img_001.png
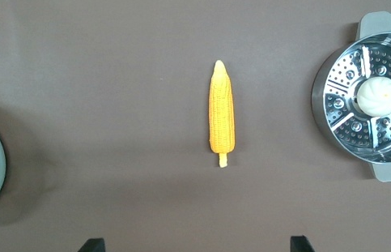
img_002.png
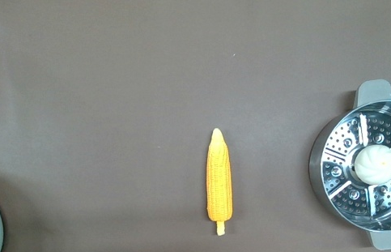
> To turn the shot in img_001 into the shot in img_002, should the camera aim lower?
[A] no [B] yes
[A] no
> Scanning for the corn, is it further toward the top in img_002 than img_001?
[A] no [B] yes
[A] no
